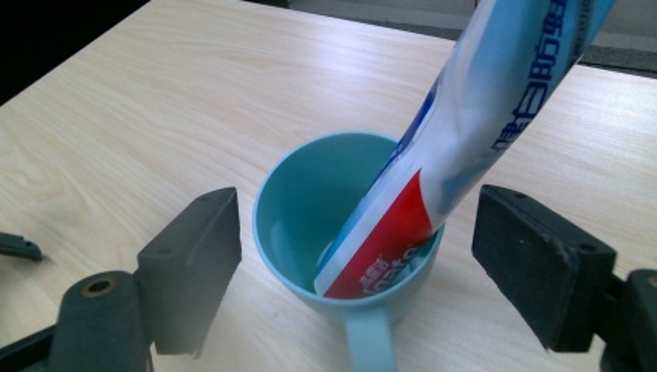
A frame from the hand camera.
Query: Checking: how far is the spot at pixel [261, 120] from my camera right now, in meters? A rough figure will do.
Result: ~0.34 meters.
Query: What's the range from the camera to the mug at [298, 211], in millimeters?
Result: ~190 millimeters.
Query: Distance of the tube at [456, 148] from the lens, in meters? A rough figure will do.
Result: ~0.10 meters.
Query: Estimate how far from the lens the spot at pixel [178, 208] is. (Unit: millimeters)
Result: ~297 millimeters.
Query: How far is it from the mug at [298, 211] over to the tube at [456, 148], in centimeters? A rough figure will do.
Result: ~11 centimeters.
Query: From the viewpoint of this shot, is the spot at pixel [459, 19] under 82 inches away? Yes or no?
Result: Yes.
